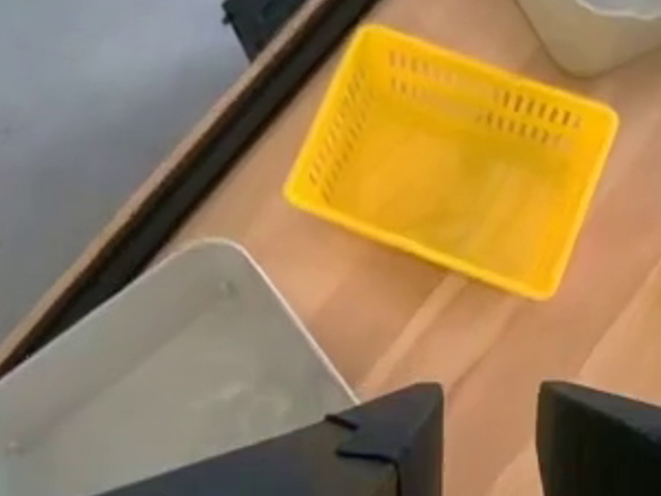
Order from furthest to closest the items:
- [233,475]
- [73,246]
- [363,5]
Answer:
1. [73,246]
2. [363,5]
3. [233,475]

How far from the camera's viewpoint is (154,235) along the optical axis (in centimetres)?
44.2

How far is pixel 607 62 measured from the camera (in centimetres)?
42.1

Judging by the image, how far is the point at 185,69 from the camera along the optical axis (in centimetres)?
135.0

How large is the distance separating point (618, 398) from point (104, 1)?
1474mm

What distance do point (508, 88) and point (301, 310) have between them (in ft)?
0.566

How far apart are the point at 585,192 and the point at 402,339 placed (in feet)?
0.430

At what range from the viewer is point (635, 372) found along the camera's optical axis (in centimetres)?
38.2

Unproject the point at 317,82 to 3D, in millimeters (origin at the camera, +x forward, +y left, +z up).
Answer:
(457, 6, 103)

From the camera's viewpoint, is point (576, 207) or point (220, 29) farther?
point (220, 29)

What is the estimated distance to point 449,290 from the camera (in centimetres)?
41.1

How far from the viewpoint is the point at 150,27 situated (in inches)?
54.53

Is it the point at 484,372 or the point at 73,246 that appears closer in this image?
the point at 484,372

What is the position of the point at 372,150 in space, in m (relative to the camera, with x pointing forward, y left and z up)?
(0.442, -0.027, 0.059)

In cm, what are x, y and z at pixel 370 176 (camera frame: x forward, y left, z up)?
(43.8, -2.6, 4.3)

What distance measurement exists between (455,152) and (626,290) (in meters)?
0.132

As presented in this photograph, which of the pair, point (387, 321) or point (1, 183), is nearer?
point (387, 321)

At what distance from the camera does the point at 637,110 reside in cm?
42.6

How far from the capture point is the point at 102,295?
0.438 meters

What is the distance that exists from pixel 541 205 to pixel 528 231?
0.060 feet

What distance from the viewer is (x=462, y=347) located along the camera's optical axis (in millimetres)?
401

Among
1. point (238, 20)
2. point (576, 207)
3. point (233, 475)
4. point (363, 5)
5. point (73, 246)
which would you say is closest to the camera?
point (233, 475)

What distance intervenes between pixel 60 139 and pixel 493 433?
1.144 metres
